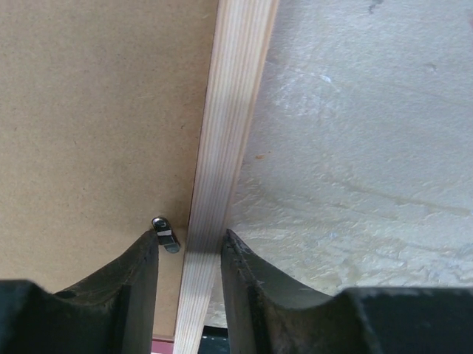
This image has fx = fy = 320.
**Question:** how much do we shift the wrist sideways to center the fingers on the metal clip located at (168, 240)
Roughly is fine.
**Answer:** left 1 centimeter

